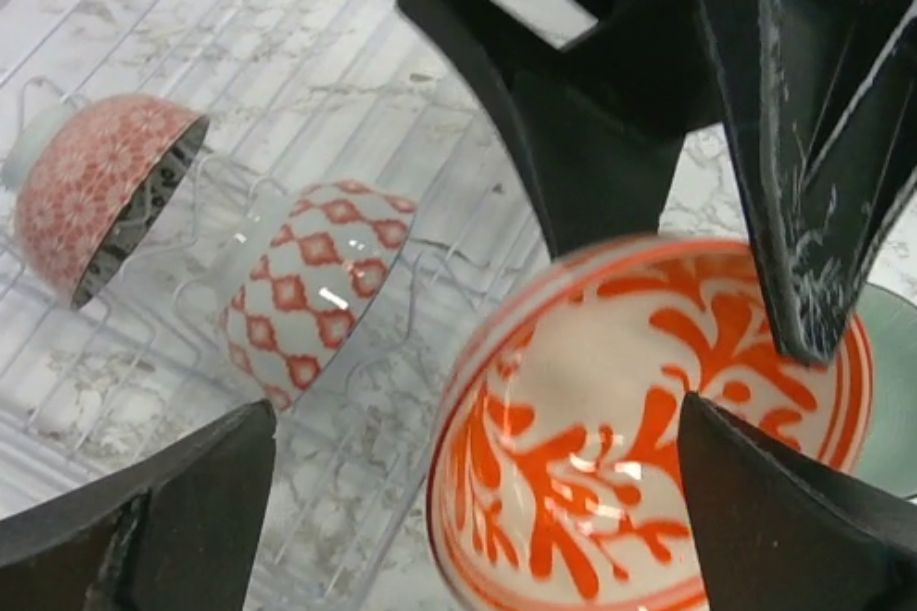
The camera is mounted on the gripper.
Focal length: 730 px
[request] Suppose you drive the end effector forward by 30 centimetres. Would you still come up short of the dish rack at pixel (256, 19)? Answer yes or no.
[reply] Yes
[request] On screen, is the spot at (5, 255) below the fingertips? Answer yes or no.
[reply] No.
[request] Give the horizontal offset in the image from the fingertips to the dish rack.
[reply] Measured left/right from the fingertips, the dish rack sits 15.5 centimetres left.
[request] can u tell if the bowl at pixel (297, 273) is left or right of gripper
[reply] To grasp the bowl at pixel (297, 273), the jaws have to slide left.
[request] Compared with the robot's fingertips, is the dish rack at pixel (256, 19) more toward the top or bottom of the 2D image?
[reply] The dish rack at pixel (256, 19) is closer to the top edge than the robot's fingertips.
